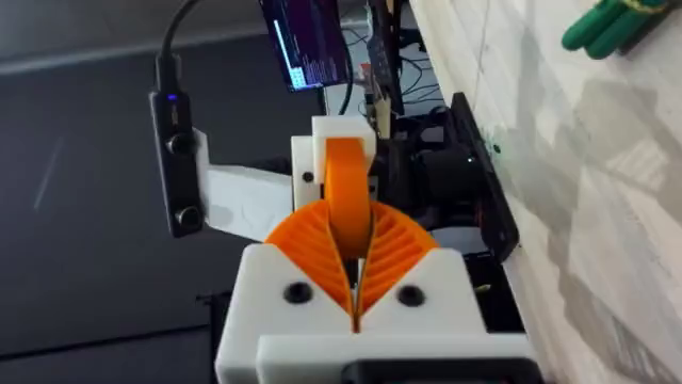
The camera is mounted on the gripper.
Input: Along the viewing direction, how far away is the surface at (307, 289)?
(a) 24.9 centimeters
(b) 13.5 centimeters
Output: (b) 13.5 centimeters
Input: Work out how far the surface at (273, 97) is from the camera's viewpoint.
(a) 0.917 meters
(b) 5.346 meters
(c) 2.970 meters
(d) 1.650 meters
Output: (c) 2.970 meters
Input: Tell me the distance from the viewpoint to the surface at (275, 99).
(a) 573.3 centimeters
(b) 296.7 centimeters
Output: (b) 296.7 centimeters
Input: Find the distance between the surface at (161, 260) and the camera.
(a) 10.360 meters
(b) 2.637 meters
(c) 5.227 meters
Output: (b) 2.637 meters
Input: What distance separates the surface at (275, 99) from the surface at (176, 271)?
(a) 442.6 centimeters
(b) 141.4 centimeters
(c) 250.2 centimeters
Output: (b) 141.4 centimeters
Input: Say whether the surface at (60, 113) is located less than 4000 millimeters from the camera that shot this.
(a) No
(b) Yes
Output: (b) Yes
